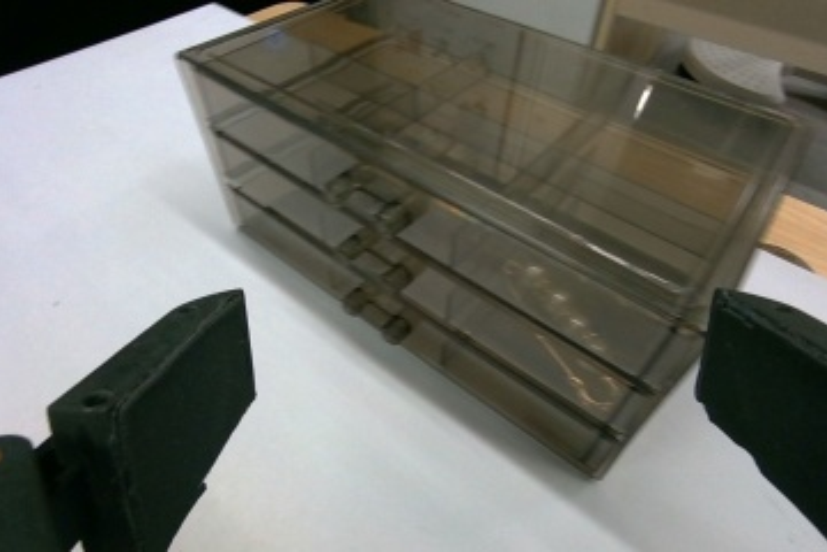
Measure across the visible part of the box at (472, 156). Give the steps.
Physical size ≈ 16.2 cm
Edge pixels: (362, 317), (555, 36)
Apparent size = sqrt((555 - 362)^2 + (317 - 36)^2) = 341 px
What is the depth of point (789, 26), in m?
1.053
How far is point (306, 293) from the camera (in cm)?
26.4
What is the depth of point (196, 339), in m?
0.075
